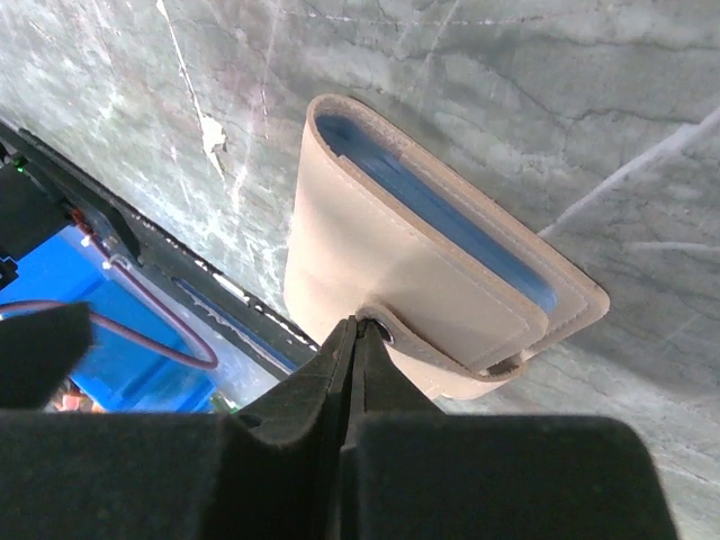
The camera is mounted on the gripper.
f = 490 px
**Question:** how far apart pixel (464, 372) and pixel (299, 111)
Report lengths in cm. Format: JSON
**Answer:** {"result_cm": 8.7}

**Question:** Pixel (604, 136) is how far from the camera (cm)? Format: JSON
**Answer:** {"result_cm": 8.1}

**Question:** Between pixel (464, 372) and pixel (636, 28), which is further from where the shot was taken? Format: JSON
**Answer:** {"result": "pixel (464, 372)"}

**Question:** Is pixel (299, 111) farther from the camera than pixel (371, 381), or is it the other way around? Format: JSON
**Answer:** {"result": "pixel (299, 111)"}

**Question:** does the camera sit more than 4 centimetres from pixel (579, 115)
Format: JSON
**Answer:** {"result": true}

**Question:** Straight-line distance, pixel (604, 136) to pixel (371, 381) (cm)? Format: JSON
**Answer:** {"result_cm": 6.0}

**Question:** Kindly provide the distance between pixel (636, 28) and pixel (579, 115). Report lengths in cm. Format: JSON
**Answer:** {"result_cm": 1.6}

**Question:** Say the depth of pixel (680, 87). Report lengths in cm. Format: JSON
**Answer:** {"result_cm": 6.8}

